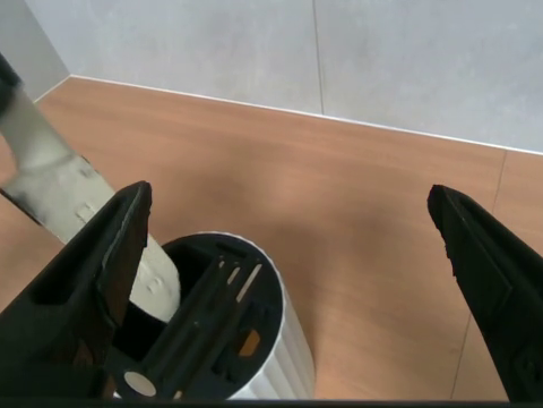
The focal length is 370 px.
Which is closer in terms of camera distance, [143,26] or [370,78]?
[370,78]

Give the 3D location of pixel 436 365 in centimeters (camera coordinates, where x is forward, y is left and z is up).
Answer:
(40.5, -18.1, -17.8)

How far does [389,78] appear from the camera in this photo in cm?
56.5

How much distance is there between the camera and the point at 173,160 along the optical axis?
75.5cm

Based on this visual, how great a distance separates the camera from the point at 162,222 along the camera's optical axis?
640 mm

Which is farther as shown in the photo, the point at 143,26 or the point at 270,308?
the point at 143,26

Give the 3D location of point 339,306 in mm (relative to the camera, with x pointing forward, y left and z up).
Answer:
(475, -88, -132)

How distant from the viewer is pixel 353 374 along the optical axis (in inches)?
16.37

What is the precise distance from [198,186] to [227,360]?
46.8cm

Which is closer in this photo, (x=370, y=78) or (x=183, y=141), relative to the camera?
(x=370, y=78)

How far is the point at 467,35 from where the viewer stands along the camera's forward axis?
47.0 centimetres

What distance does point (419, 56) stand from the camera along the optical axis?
0.52 m

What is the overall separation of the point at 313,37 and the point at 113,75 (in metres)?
0.61

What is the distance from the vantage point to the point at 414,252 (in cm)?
50.8

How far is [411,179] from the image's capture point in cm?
57.2

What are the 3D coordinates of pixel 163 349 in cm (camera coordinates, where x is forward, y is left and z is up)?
(26.0, 7.7, -10.4)

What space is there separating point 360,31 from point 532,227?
1.192ft

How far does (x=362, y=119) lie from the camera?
64.0 centimetres

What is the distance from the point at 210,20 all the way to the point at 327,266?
1.571ft

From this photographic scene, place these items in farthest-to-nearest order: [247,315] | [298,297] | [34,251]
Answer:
[34,251] > [298,297] > [247,315]

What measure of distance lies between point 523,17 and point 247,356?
48.1 cm

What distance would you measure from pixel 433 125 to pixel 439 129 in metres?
0.01

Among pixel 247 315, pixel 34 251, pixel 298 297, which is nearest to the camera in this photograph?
pixel 247 315
